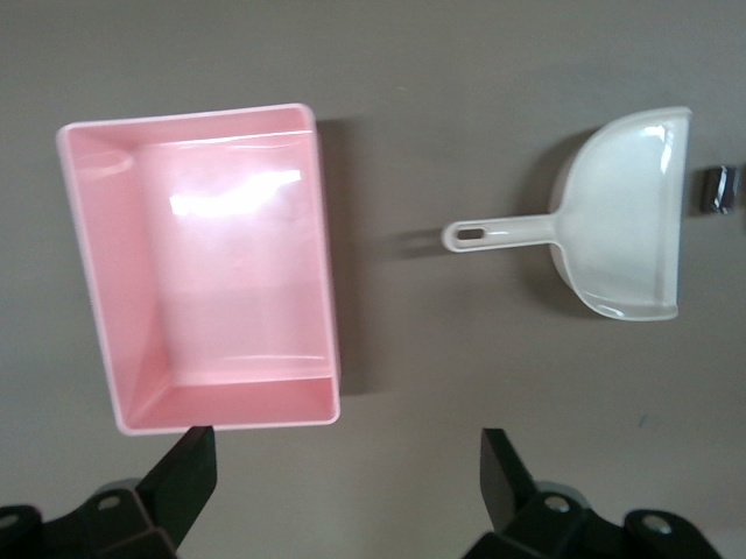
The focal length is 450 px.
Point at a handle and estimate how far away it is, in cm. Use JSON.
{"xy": [529, 230], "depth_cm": 50.6}
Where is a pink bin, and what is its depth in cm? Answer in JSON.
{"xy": [198, 209], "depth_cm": 53.5}
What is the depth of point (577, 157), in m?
0.503
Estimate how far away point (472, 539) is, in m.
0.610
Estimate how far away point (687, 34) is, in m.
0.491
